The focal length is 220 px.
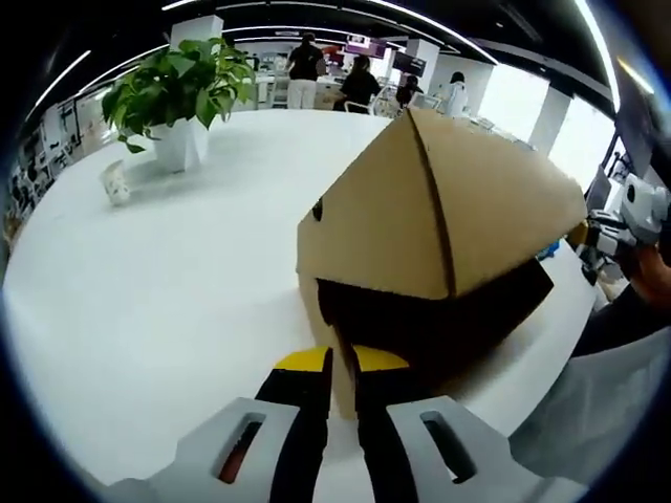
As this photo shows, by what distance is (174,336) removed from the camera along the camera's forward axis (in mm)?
170

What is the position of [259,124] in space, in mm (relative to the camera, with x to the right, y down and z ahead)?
(-293, -436, 639)

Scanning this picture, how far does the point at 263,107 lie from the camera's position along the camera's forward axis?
2.497 metres

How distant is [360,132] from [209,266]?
659 mm

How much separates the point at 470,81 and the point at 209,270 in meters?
6.185

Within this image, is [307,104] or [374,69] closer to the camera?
[307,104]

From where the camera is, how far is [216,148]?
18.66 inches

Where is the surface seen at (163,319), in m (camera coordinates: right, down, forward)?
(-0.203, 0.078, 0.178)

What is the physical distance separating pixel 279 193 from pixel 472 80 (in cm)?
599.1

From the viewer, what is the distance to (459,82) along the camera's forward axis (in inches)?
93.81

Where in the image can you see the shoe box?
(439, 210)

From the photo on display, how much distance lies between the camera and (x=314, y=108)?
8.015 ft

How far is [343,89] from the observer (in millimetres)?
2167

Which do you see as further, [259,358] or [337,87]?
[337,87]

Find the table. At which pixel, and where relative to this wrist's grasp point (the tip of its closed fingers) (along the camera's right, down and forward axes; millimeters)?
(157, 304), offset (-217, 14, 62)

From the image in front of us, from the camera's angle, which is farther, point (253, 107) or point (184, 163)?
point (253, 107)

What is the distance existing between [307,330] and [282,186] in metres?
0.270

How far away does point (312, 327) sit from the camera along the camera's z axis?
0.207 metres

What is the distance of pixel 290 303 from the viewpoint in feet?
0.751
